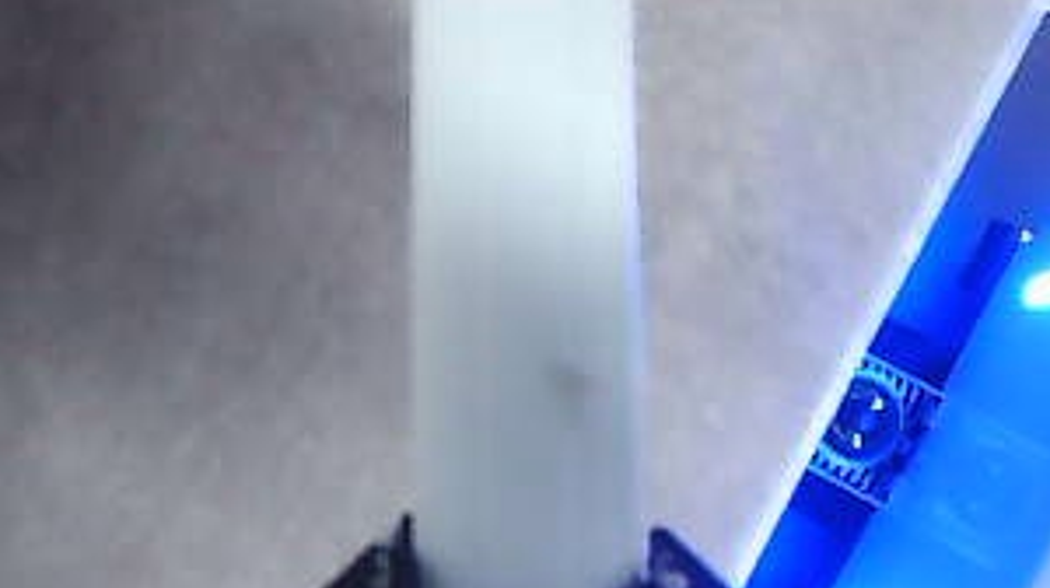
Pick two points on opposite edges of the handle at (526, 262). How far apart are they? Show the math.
True size ≈ 1.7 cm
Endpoints: (409, 262), (637, 262)
Size in the image = 637 - 409 = 228 px
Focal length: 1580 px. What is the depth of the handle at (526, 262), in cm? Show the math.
Distance = focal length * true size / size in the image = 1580 * 1.7 / 228 = 11.8 cm
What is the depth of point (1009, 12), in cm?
26.1
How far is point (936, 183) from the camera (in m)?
0.261
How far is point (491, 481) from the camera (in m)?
0.115
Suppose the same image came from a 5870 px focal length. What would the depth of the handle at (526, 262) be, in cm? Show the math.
Distance = focal length * true size / size in the image = 5870 * 1.7 / 228 = 43.8 cm
